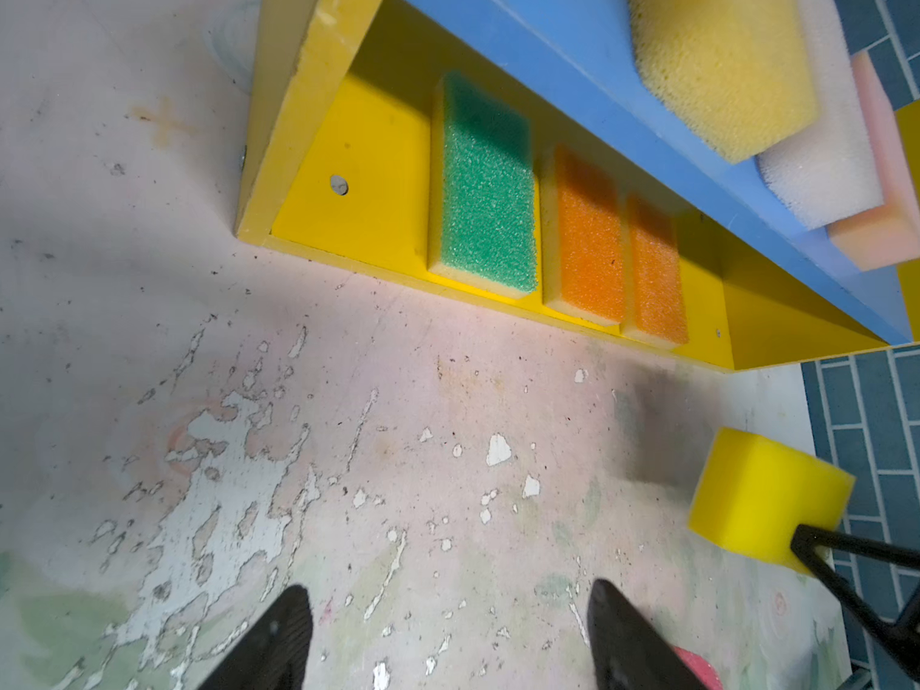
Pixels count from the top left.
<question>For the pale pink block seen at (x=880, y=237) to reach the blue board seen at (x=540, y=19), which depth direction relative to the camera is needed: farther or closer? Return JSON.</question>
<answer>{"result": "closer"}</answer>
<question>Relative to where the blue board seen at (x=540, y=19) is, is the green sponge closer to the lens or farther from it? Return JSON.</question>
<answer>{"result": "farther"}</answer>
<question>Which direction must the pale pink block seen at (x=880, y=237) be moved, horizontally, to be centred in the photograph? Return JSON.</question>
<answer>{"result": "left"}</answer>
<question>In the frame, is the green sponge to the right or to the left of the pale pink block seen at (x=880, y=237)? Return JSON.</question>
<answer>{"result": "left"}</answer>
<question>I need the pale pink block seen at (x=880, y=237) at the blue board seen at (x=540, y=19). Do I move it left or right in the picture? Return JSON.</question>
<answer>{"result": "left"}</answer>
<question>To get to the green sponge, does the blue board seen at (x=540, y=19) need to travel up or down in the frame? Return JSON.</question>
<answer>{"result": "down"}</answer>
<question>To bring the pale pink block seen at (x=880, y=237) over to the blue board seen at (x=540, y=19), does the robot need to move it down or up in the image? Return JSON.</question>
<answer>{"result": "up"}</answer>
